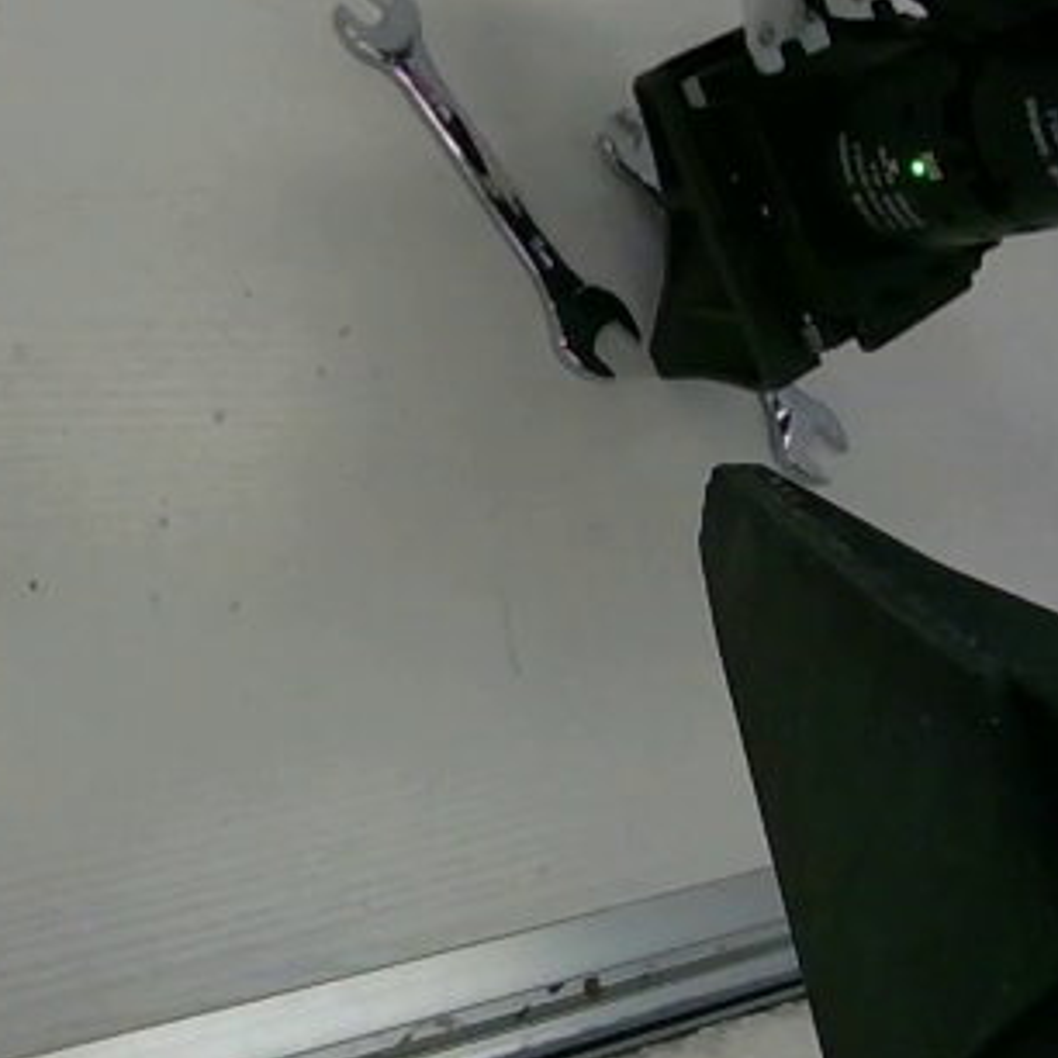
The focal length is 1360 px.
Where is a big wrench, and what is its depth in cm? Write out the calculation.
Position in the image: (582, 309)
Edge pixels: (374, 18), (597, 338)
Size in the image = √((597 - 374)² + (338 - 18)²) = 390 px
True size ≈ 12.8 cm
Distance = focal length × true size / size in the image = 1360 × 12.8 / 390 = 44.6 cm
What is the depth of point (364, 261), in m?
0.425
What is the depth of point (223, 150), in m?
0.416
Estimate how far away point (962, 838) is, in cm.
8.8
